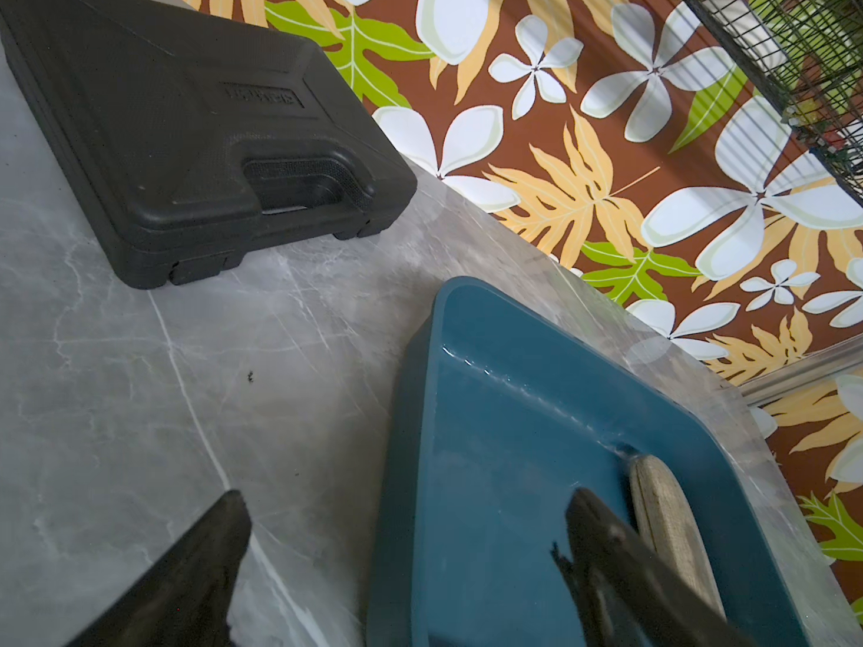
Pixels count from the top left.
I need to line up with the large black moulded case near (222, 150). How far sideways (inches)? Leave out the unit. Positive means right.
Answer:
-4.3
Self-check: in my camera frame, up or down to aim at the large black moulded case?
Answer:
up
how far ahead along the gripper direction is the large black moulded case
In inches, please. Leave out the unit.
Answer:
7.2
